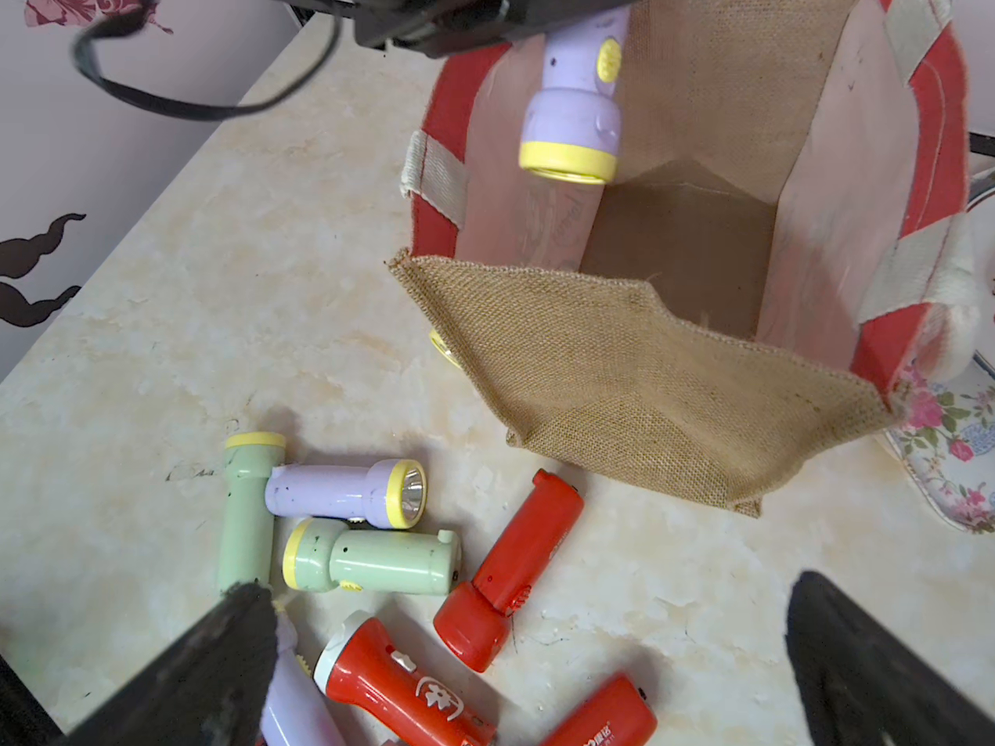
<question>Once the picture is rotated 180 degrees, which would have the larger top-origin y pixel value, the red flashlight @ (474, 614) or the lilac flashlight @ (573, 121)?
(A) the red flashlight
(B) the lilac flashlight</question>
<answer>(B)</answer>
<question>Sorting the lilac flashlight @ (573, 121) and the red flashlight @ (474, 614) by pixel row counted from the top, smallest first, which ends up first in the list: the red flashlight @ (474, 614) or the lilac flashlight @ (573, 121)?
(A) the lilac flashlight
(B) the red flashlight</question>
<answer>(A)</answer>
